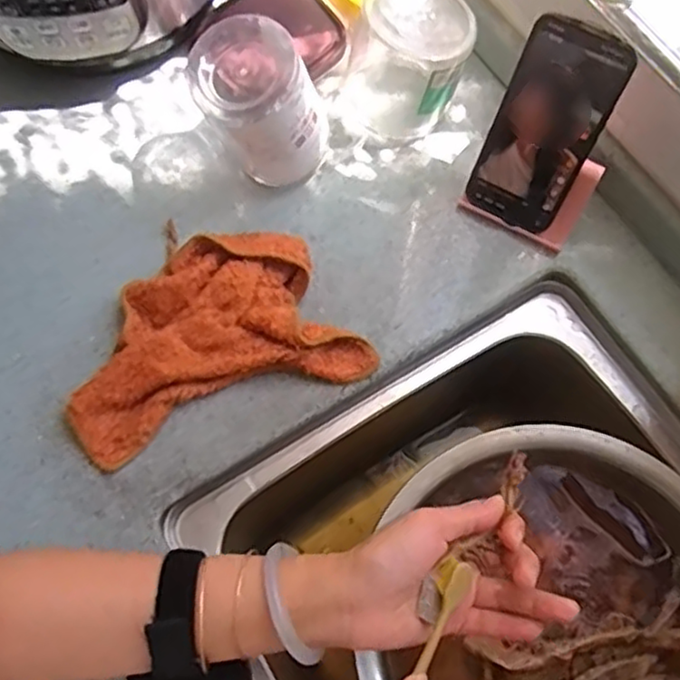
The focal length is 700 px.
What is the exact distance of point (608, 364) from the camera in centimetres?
58.4

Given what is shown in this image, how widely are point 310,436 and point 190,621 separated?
0.22 m

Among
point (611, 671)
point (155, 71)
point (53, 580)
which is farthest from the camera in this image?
point (155, 71)

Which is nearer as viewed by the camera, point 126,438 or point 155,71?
point 126,438

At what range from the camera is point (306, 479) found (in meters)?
0.70

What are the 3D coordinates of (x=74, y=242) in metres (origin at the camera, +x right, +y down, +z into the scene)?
(-0.224, -0.082, 0.598)

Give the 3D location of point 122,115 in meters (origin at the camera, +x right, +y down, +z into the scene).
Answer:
(-0.198, -0.205, 0.646)

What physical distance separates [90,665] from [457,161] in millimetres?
481

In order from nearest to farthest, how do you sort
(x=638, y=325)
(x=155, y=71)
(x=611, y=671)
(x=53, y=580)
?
(x=53, y=580) < (x=611, y=671) < (x=638, y=325) < (x=155, y=71)

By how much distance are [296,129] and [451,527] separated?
32.0cm

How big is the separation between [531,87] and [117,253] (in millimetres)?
361

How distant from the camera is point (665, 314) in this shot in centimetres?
57.6

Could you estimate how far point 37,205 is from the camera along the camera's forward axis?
611mm

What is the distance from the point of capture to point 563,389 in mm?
702

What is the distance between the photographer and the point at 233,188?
61.9cm

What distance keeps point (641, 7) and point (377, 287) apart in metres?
0.29

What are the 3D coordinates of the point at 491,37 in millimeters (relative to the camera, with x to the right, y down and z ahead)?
(140, -279, 641)

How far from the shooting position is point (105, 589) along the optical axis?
0.36m

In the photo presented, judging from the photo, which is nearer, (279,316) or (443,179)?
(279,316)

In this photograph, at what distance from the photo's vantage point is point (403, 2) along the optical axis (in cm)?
57.5

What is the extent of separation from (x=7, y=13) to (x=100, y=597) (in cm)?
44.5

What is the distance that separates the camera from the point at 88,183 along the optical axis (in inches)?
24.44
